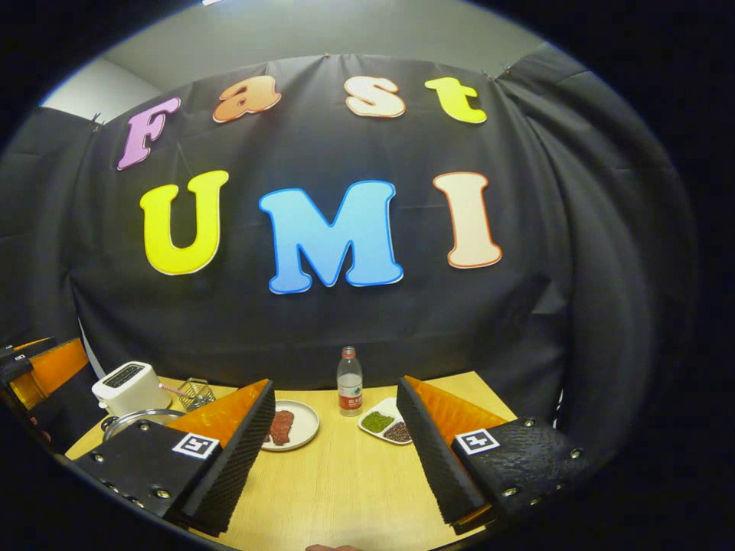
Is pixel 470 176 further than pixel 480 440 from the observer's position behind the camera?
Yes

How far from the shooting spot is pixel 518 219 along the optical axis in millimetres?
634

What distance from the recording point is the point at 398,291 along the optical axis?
63.7 centimetres

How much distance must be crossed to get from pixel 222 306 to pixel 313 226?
1.160 ft

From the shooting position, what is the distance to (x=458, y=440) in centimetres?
6.7

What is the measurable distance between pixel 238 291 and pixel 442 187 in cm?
63.6

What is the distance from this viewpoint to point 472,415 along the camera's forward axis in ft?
0.295

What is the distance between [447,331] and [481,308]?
0.412ft

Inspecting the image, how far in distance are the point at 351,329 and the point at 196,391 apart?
0.513m

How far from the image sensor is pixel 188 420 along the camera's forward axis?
0.069 m

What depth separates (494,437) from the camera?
0.206 ft

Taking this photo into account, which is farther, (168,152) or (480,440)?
(168,152)

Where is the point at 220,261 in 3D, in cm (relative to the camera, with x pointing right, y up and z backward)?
(-38.9, 4.6, -56.8)

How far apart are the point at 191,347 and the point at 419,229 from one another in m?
0.768

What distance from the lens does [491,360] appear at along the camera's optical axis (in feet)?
2.265

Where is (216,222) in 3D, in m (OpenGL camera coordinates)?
(-0.395, 0.166, -0.547)

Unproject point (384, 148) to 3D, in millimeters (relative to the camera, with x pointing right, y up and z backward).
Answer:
(60, 392, -591)

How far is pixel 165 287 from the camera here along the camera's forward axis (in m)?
0.537

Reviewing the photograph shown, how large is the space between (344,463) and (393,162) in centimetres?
82.9

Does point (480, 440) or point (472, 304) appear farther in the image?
point (472, 304)

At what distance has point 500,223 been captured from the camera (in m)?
0.633
